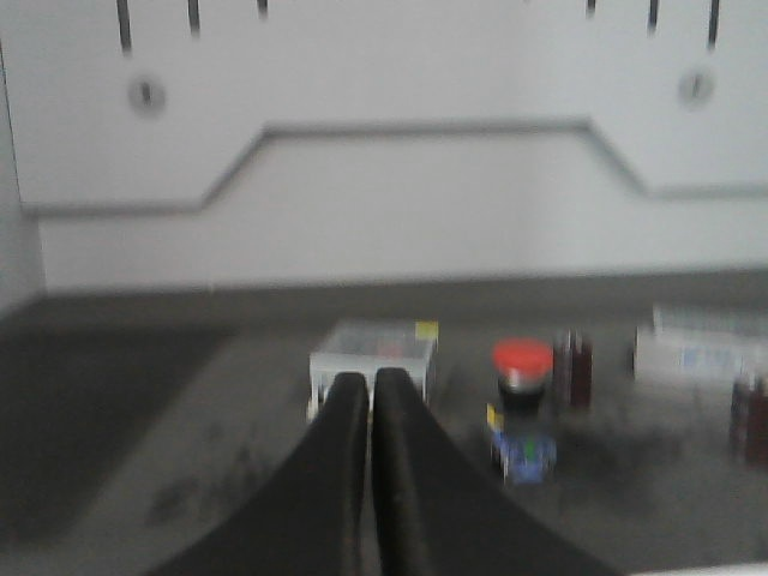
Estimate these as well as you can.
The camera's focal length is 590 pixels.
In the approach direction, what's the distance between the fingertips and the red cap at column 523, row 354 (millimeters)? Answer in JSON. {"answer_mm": 232}
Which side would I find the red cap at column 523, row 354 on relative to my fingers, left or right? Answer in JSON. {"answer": "right"}
